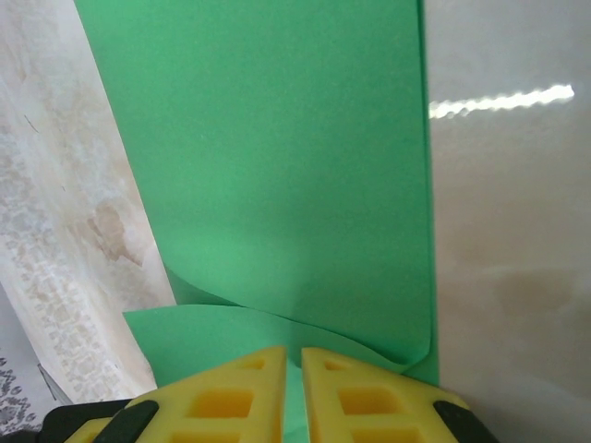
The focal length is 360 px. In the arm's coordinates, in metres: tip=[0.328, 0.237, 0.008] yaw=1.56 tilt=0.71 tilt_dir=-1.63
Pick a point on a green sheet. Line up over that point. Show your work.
Green sheet: pixel (271, 115)
Going straight down, the gripper lands at: (298, 362)
Offset right in the picture ≈ -0.006 m
Offset up in the picture ≈ 0.061 m
Picture right, in the arm's axes = (cos(yaw), sin(yaw)) = (cos(1.56), sin(1.56)) = (0.011, 1.000)
Picture up, in the arm's axes = (-sin(yaw), cos(yaw)) = (-1.000, 0.011)
Move = offset right × picture right + offset up × picture up = -0.006 × (0.011, 1.000) + 0.061 × (-1.000, 0.011) = (-0.061, -0.005) m
Target = tip + move = (0.328, 0.237) + (-0.061, -0.005) = (0.267, 0.232) m
Distance to move = √((-0.061)² + (-0.005)²) = 0.061 m
Lined up to begin with (within 0.02 m)? 0.061 ≥ 0.02, so no
